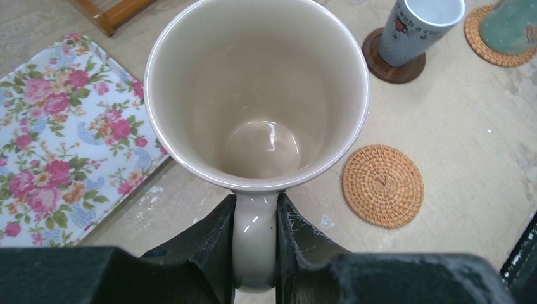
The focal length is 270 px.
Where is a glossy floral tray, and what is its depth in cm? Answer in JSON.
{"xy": [83, 151], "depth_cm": 31.1}
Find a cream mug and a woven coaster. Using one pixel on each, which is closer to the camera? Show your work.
Cream mug: at (256, 82), depth ≈ 16.2 cm
Woven coaster: at (383, 183), depth ≈ 32.1 cm
Depths: 16.2 < 32.1
Answer: cream mug
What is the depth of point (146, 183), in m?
0.309
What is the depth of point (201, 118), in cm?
15.1
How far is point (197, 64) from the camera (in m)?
0.134
